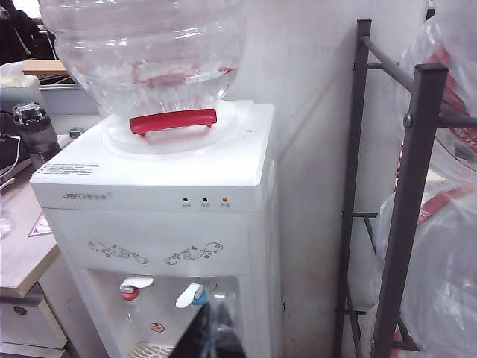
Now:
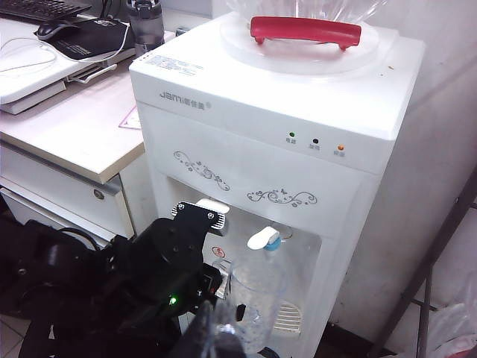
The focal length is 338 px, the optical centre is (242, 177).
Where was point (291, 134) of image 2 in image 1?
[185, 199]
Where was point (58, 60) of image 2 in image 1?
out of view
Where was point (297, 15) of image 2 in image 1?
[164, 110]
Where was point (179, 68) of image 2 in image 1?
[76, 170]
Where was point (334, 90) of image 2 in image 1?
[209, 158]
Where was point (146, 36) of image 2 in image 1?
[40, 145]
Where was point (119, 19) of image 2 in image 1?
[8, 133]
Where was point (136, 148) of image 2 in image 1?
[51, 251]
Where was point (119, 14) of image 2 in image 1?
[7, 130]
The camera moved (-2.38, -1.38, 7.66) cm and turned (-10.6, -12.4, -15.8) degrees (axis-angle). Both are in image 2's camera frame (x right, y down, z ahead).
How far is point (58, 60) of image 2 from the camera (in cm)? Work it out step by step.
Match in image 1: out of view, so can't triangulate
Depth by eye ~ 75.0 cm
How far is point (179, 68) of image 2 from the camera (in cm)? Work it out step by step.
Match in image 1: (76, 170)
Lens distortion: small
With the camera's turn undone = (76, 170) rotated by (10.6, 12.4, 15.8) degrees = (171, 76)
Disparity in x = 171 - 179 = -8 px, too small to triangulate
Depth by eye ~ 37.9 cm
